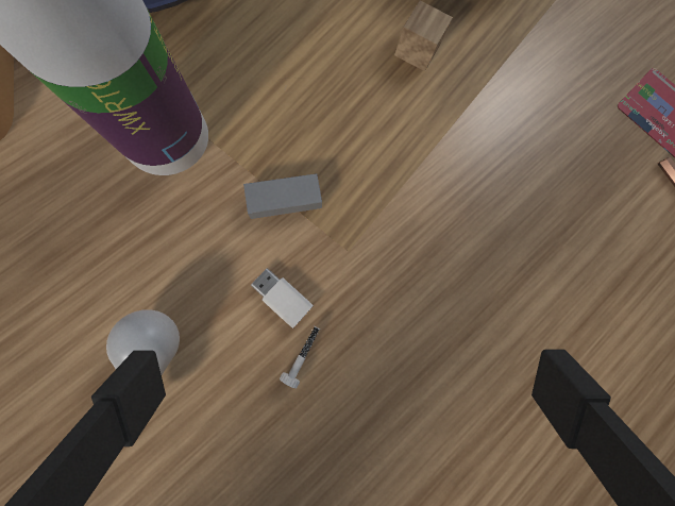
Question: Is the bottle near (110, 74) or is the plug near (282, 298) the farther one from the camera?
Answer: I'd go with the plug.

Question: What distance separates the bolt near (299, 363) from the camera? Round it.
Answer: Around 21cm.

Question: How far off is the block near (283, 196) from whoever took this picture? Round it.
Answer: The depth is 23cm.

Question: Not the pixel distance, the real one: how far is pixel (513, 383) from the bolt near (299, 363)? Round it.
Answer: 14cm

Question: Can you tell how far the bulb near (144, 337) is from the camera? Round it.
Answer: Around 18cm.

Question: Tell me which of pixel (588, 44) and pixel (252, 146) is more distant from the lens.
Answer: It's pixel (588, 44).

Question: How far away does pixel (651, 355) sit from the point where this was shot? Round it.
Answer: Depth: 24cm.

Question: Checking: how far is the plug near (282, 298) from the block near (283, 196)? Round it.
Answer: ~7cm

